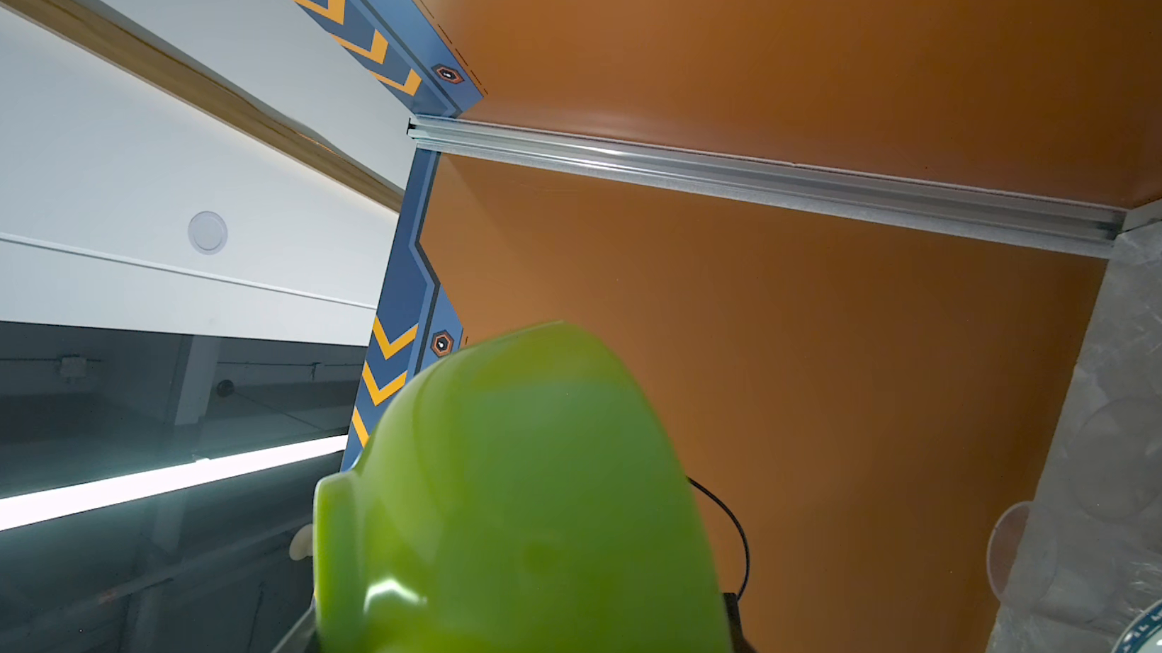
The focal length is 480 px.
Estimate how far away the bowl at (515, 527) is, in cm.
7.9
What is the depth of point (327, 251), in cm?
217.7
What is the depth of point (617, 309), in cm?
74.5
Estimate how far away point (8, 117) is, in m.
1.163
